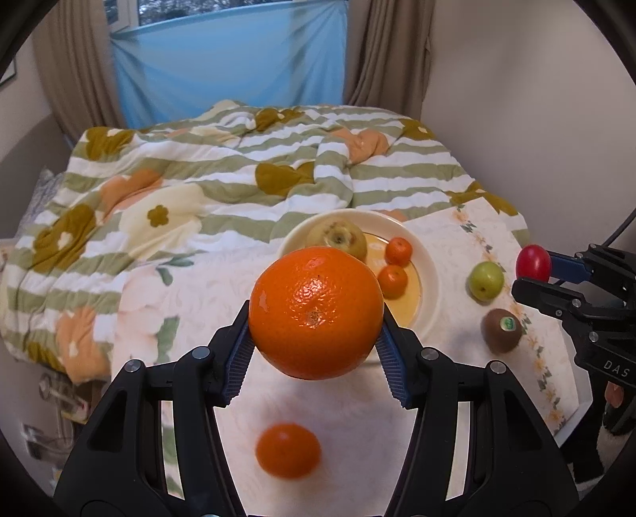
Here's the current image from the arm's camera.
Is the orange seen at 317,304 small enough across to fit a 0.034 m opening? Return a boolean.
false
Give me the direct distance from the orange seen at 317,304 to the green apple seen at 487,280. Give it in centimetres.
~28.4 cm
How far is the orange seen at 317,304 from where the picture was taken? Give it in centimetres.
~8.4 cm
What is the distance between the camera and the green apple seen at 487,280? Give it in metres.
~0.260 m
